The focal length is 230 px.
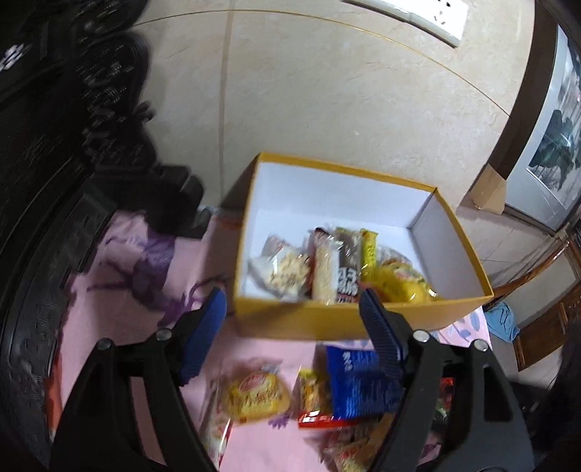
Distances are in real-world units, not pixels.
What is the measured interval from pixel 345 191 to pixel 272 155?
0.441ft

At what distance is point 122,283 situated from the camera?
0.256 metres

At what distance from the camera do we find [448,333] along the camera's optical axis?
28.5 cm

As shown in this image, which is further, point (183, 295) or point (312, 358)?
point (183, 295)

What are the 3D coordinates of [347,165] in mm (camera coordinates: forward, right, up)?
(332, 88, 110)

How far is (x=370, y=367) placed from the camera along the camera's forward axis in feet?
0.717

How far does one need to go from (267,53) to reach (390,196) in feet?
0.981

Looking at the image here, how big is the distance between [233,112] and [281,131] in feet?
0.241

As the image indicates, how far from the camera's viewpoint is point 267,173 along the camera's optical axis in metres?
0.337

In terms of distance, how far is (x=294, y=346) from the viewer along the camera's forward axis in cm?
25.6

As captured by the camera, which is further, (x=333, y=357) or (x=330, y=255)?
(x=330, y=255)

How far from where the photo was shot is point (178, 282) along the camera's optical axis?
0.282 m

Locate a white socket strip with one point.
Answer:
(408, 12)

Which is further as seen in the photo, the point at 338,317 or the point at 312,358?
the point at 312,358

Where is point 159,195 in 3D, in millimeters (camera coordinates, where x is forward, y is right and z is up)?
(266, -178, 55)

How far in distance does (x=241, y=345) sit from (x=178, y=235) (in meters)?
0.197

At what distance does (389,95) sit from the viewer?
0.241 m

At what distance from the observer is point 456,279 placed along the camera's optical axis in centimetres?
28.3
